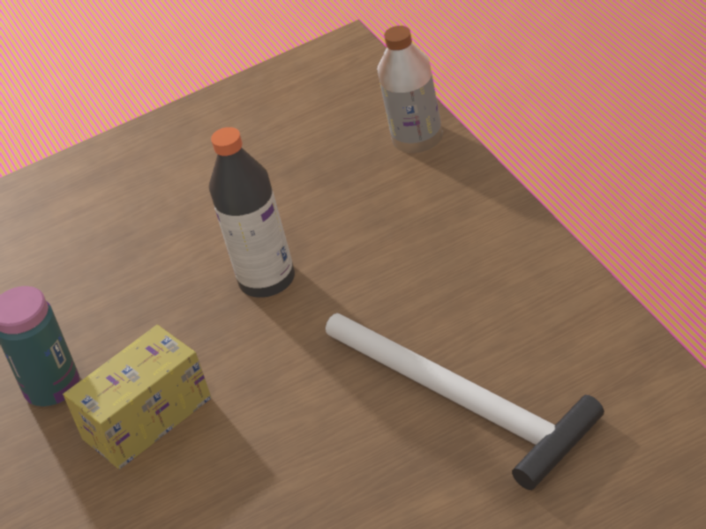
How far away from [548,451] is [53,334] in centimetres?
52.0

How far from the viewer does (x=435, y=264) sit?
1.869 metres

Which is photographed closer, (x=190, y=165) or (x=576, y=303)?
(x=576, y=303)

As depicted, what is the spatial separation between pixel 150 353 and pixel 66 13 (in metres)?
1.960

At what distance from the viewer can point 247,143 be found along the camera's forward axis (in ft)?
6.839

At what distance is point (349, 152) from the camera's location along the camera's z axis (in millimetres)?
2038

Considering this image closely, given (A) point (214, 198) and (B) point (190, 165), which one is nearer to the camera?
(A) point (214, 198)

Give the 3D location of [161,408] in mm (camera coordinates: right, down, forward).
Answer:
(-193, 145, 1735)

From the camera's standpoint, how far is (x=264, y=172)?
5.913 ft

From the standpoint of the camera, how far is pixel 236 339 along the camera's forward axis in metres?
1.839

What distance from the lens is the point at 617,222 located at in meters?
2.812

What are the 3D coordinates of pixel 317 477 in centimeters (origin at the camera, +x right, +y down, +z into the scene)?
(-3.5, 20.7, 167.8)

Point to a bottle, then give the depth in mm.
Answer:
(409,93), 1956 mm

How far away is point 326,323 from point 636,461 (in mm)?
365

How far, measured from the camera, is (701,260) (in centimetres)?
271.4

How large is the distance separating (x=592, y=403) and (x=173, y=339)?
0.427 meters

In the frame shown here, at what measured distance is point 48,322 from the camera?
1.752m
